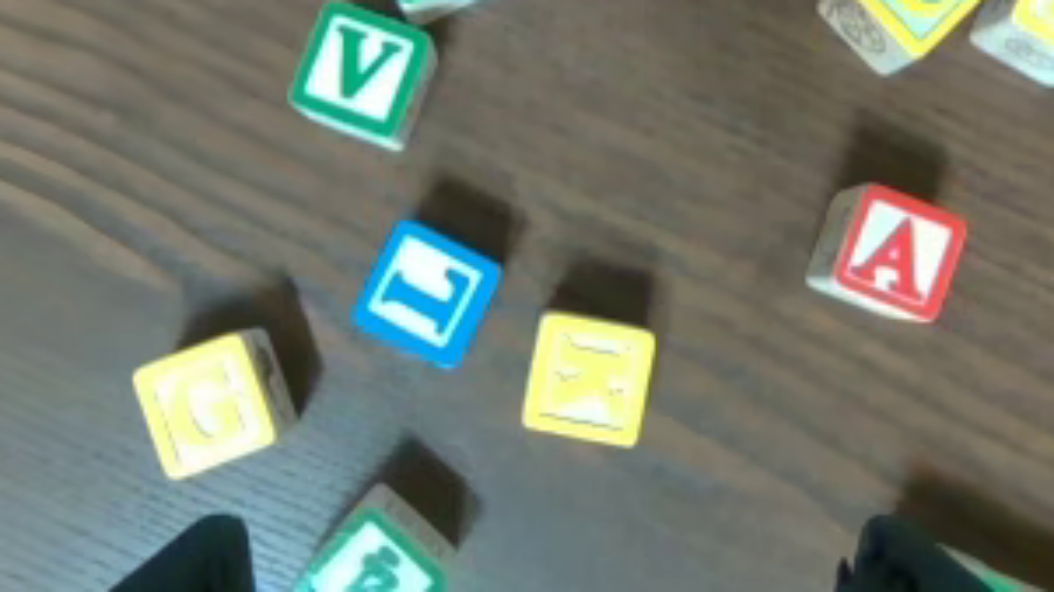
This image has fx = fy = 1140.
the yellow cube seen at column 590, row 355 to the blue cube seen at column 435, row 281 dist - 44 mm
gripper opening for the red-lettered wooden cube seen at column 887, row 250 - 34 mm
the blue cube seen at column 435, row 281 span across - 30 mm
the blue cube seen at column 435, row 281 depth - 297 mm
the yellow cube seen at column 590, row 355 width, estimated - 30 mm
